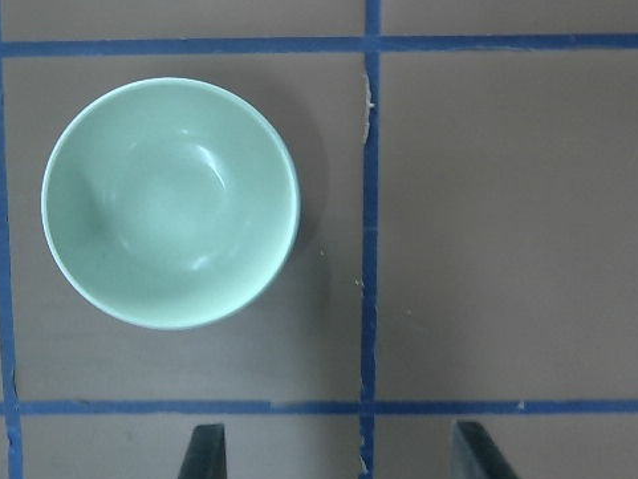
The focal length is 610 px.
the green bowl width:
14.3 cm
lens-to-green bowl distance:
39.7 cm
